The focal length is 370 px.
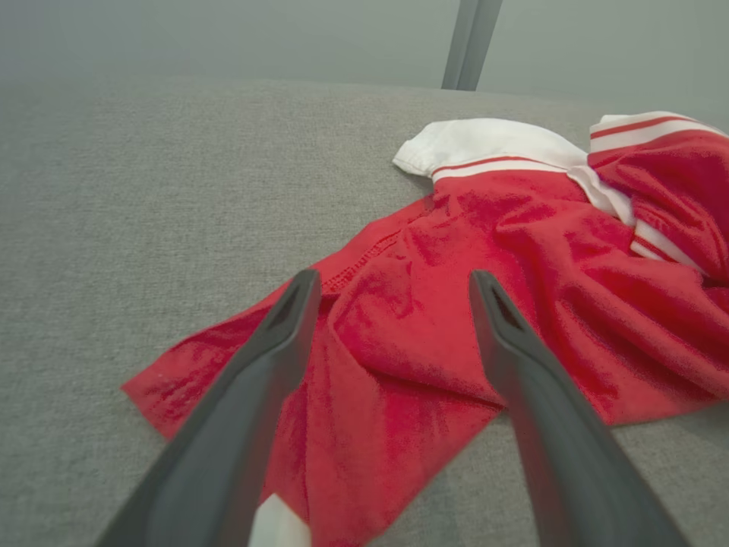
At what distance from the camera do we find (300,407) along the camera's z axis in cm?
13.3

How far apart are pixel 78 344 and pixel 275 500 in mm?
99

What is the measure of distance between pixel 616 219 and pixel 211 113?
277mm

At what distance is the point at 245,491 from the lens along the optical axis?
0.217 feet

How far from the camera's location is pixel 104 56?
0.549 m

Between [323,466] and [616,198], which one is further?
[616,198]

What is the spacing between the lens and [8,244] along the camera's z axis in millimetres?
177

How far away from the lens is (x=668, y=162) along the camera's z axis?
0.173 metres

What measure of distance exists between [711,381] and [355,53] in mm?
637

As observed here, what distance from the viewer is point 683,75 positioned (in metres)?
0.707

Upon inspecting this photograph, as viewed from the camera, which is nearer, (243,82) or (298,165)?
(298,165)

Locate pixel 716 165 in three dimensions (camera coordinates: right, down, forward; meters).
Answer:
(0.165, -0.051, 0.158)

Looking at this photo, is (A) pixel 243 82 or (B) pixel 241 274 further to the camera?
(A) pixel 243 82

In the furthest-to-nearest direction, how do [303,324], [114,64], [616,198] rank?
[114,64] > [616,198] > [303,324]

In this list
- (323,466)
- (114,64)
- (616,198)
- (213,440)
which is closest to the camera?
(213,440)

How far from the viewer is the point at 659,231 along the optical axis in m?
0.176

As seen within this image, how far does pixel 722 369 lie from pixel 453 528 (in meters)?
0.118

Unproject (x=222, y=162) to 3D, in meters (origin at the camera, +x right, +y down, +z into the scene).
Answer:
(-0.088, -0.069, 0.231)

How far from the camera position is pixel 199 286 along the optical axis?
0.170 metres

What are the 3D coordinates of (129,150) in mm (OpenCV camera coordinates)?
(-148, -77, 234)

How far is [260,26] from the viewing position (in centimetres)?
55.2

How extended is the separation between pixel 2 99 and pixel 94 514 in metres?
0.328

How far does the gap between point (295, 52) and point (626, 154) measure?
0.552 meters
